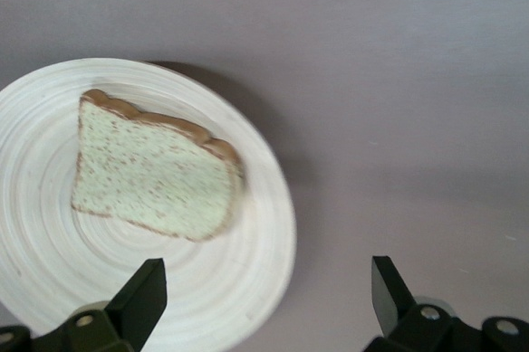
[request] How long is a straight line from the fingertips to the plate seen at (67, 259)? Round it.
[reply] 11 in.
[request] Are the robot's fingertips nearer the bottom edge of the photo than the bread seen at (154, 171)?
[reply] Yes.
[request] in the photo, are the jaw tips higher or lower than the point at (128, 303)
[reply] Higher.
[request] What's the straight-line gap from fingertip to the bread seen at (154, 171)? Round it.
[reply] 7 in.
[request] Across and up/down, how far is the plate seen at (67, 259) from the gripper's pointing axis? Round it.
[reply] Left 8 in, down 3 in.
